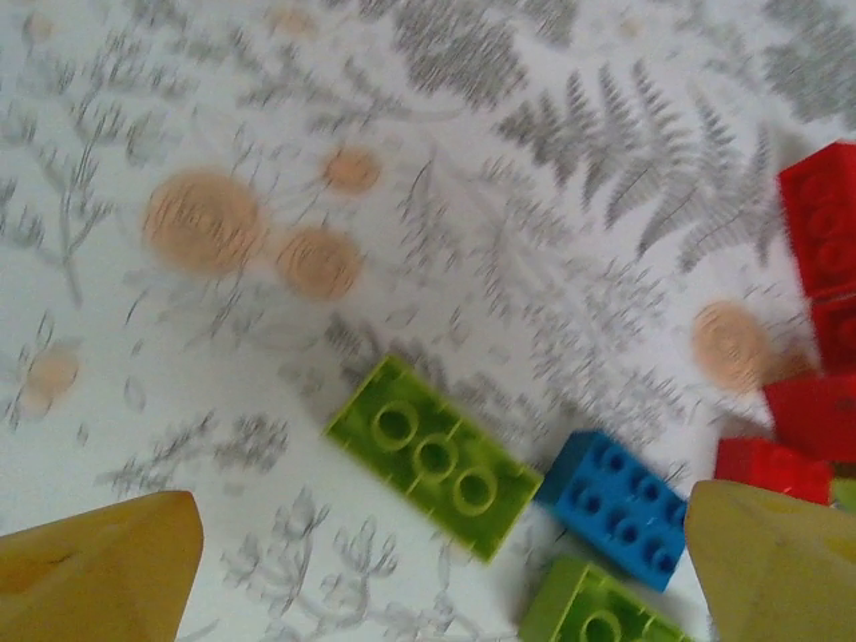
The green brick at (589, 619) is on the left or the right of the end effector?
right

Looking down the gripper's axis, how far ahead of the tips is the green brick at (589, 619)? Report lengths in cm.
3.5 centimeters

How far do you have to raise or lower the gripper, in its own frame, to point straight at the green brick at (589, 619)? Report lengths in cm.
8.1 centimeters down

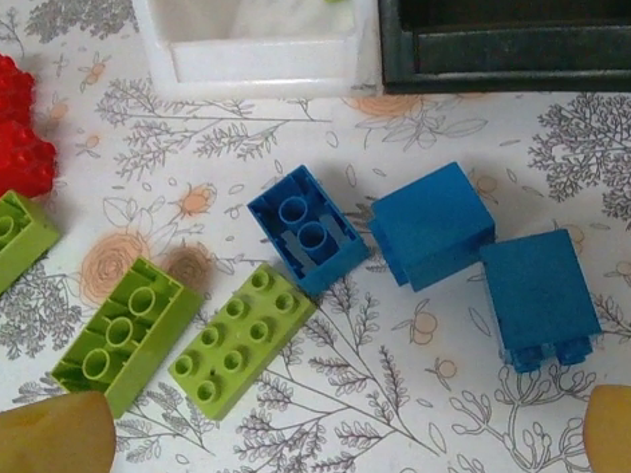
The containers at (259, 59) is on the left or the right of the end effector?
left

Looking down the gripper's axis, how far ahead of the tips is the containers at (259, 59)? Report lengths in cm.
18.8 centimeters

How far do you have to raise or lower the gripper, in its own frame, to point straight at the containers at (259, 59)? Report lengths in cm.
3.4 centimeters up

